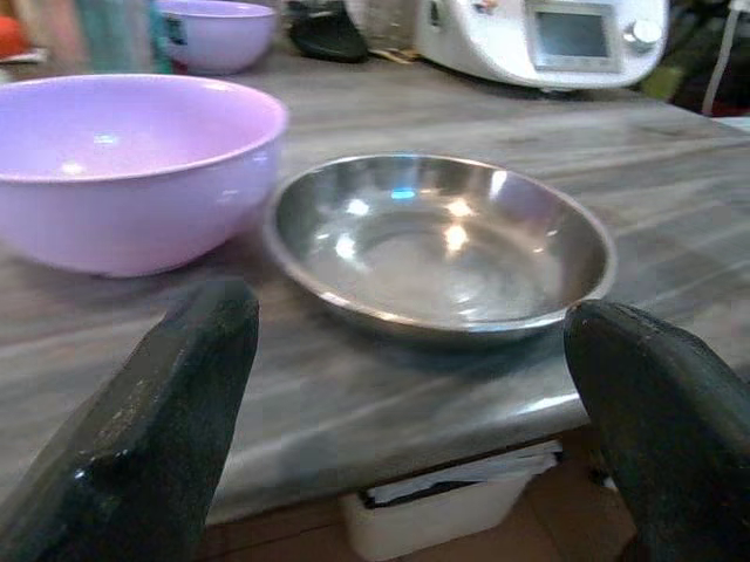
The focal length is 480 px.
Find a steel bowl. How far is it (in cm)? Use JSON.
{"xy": [440, 240], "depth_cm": 24.9}
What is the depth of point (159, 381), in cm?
6.3
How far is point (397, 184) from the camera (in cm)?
26.4
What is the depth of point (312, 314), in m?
0.197
